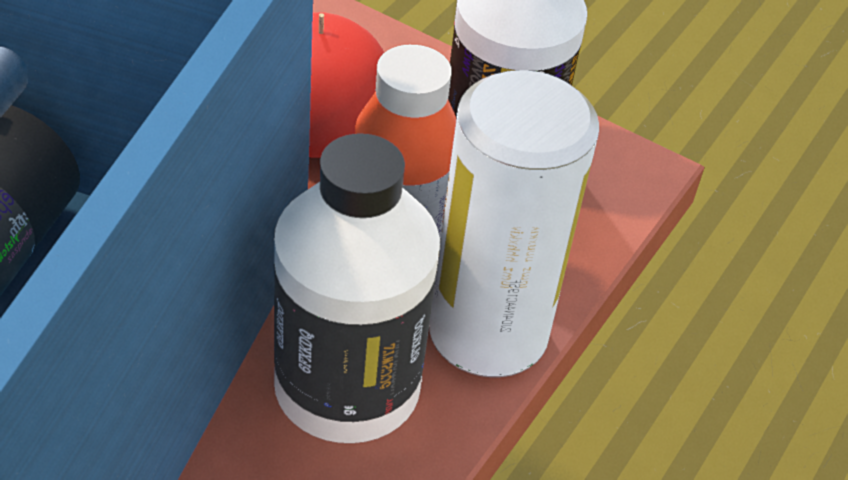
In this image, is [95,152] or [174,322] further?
[95,152]

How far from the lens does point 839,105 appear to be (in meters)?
1.660

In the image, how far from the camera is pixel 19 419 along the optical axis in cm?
37.4

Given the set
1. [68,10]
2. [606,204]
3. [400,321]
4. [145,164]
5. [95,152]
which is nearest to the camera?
[145,164]

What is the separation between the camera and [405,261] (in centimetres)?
49.4

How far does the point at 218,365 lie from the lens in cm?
54.7

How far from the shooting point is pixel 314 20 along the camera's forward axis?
2.094ft

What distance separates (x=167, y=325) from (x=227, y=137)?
2.70 inches

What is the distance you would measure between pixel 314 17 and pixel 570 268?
16.9 centimetres

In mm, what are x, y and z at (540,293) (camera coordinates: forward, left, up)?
(546, -47, -22)

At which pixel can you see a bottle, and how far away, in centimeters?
(353, 295), 49.0 centimeters

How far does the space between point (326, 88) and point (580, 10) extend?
0.395 ft

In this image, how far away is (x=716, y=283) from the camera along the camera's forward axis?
1.446 meters

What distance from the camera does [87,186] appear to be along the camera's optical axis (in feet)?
2.067

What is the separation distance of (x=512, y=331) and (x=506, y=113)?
0.336 feet

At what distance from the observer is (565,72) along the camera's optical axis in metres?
0.620

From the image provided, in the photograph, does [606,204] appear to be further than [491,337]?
Yes

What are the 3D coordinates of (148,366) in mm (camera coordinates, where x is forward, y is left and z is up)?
(465, 94, -43)
